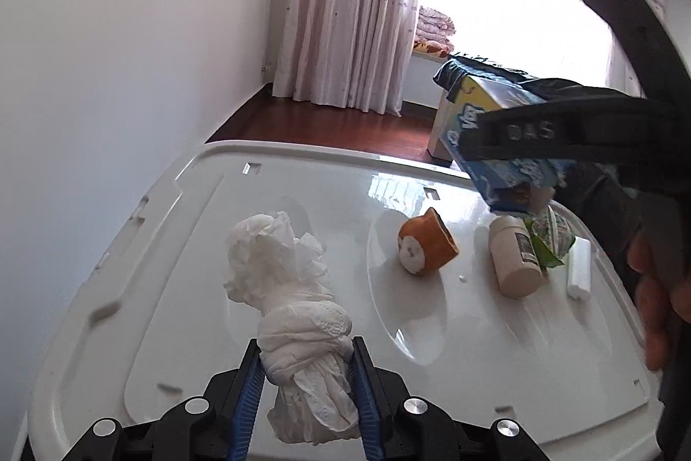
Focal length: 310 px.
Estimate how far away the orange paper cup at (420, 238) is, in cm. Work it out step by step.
Actual size: about 5.1 cm
Edge pixels: (409, 218), (437, 270)
Size in pixels = sqrt((437 - 409)^2 + (270 - 218)^2) = 59 px
Distance from the camera = focal length * actual size / size in pixels = 310 * 5.1 / 59 = 26.8 cm
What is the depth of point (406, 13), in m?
1.26
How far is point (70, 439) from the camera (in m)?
0.13
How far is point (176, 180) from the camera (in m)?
0.32
